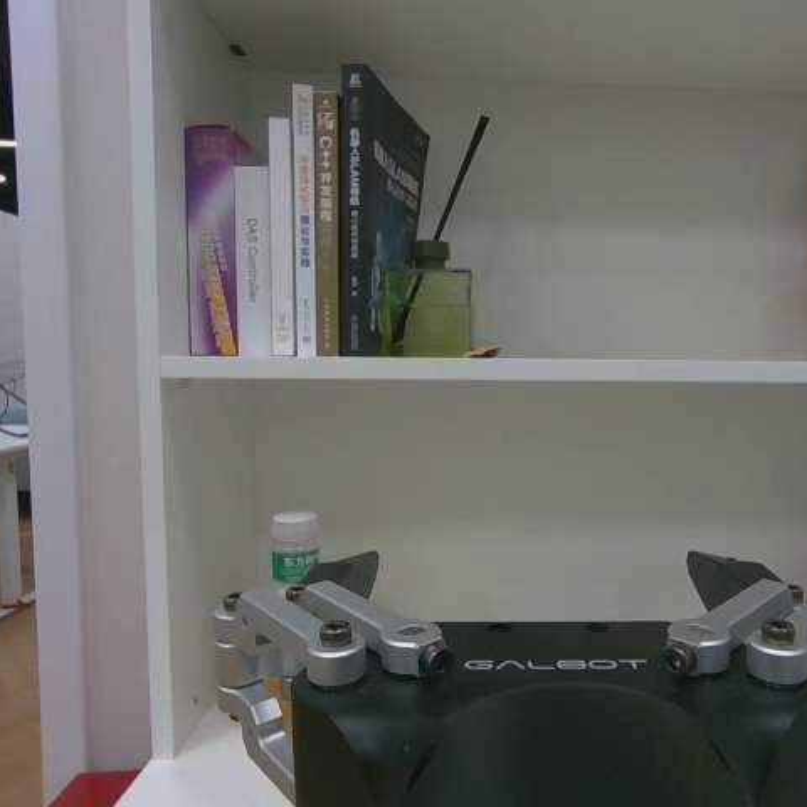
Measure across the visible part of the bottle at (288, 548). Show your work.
True span ≈ 3.9 cm
Endpoints: (273, 548), (318, 548)
Span in pixels = 318 - 273 = 45 px
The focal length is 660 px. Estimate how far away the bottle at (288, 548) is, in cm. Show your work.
Depth = focal length · true span / span in pixels = 660 · 3.9 / 45 = 57.2 cm
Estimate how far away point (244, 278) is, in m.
0.591
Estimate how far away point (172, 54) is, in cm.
55.7
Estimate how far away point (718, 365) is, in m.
0.527
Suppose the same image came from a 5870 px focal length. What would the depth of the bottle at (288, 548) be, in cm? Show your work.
Depth = focal length · true span / span in pixels = 5870 · 3.9 / 45 = 508.7 cm
